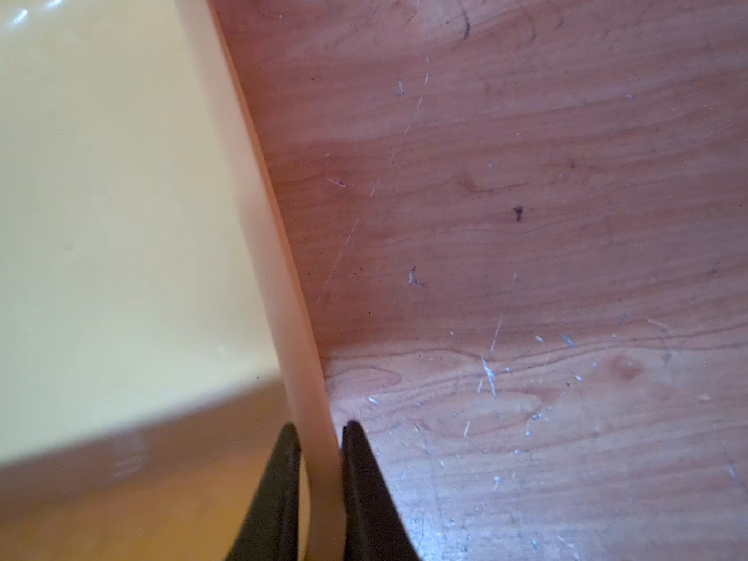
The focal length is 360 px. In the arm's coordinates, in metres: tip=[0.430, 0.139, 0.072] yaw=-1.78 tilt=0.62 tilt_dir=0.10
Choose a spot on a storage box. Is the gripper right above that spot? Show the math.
Storage box: pixel (10, 200)
Going straight down, the gripper lands at: (325, 444)
Error right in the image ≈ -0.147 m
Error up in the image ≈ 0.072 m
Image right, in the arm's axes = (cos(yaw), sin(yaw)) = (cos(-1.78), sin(-1.78)) = (-0.208, -0.978)
Image up, in the arm's axes = (-sin(yaw), cos(yaw)) = (0.978, -0.208)
Move = error right × image right + error up × image up = -0.147 × (-0.208, -0.978) + 0.072 × (0.978, -0.208) = (0.101, 0.129) m
Target = tip + move = (0.430, 0.139) + (0.101, 0.129) = (0.531, 0.268) m
Distance to move = √(0.101² + 0.129²) = 0.164 m
Lined up (within 0.02 m)? 0.164 ≥ 0.02, so no
